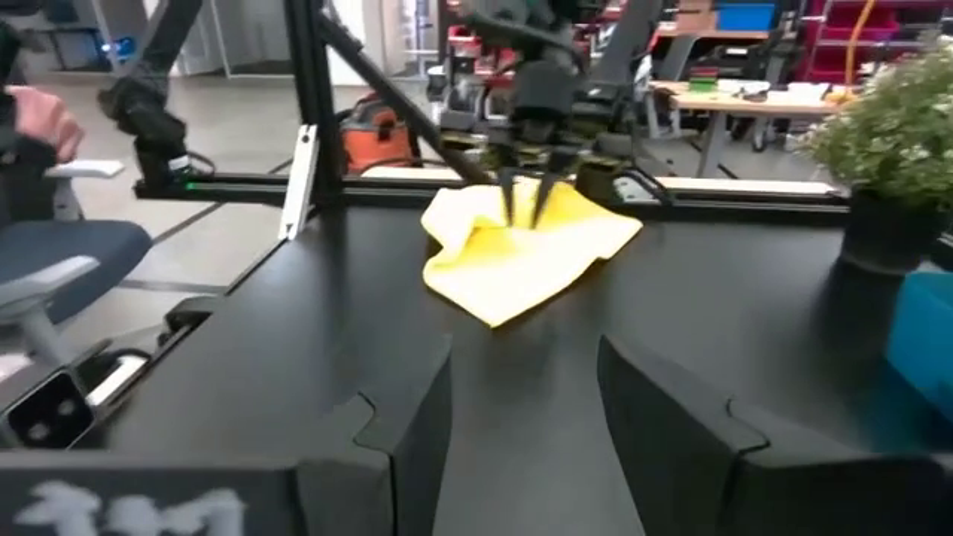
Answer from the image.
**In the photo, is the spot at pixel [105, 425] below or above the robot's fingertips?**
below

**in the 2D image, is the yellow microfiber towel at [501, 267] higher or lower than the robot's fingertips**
higher

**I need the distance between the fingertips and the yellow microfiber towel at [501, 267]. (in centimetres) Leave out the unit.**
38

